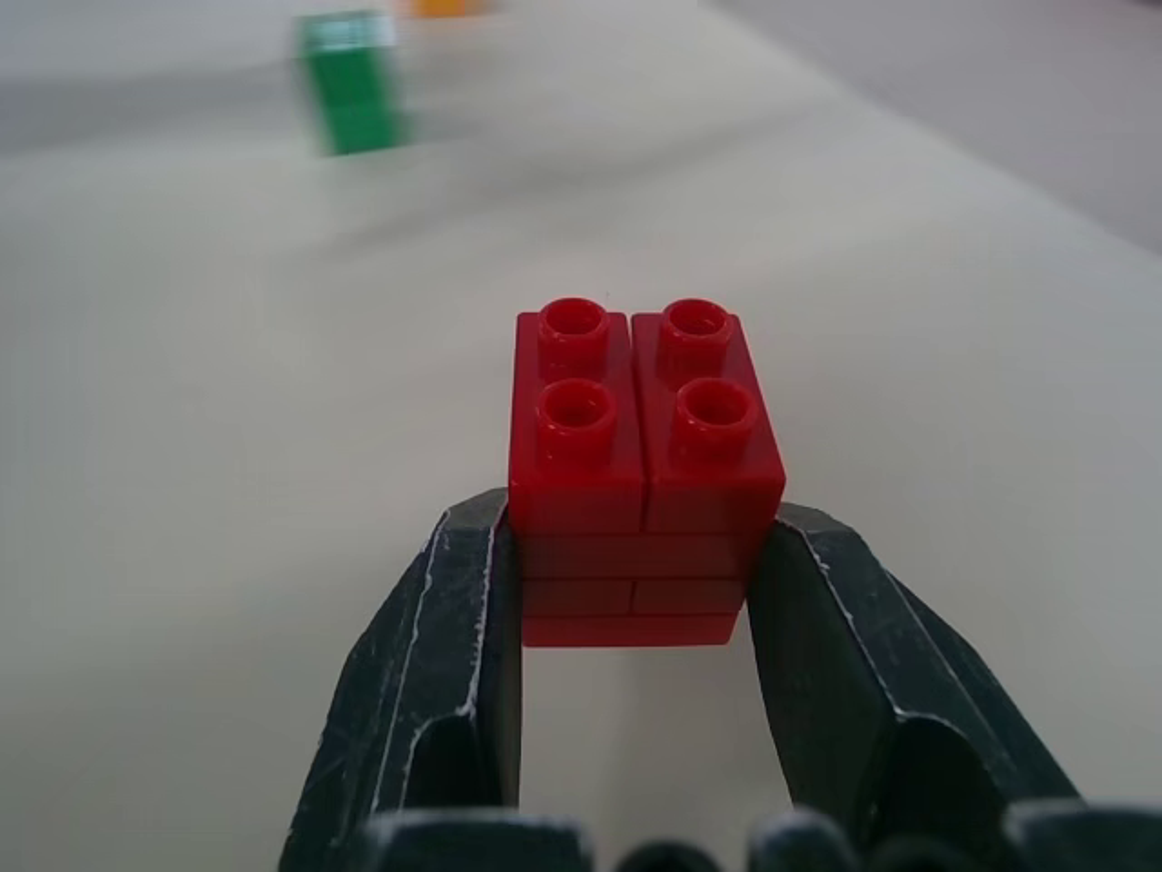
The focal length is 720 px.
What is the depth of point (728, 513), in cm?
8.0
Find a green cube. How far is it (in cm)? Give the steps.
Position in the image: (345, 46)
Opposite edges: (308, 87), (394, 76)
Apparent size = √((394 - 308)² + (87 - 76)²) = 87 px
Physical size ≈ 3.1 cm
Distance = focal length × physical size / apparent size = 720 × 3.1 / 87 = 25.7 cm
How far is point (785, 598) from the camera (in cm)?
8.0
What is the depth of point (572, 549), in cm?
8.5
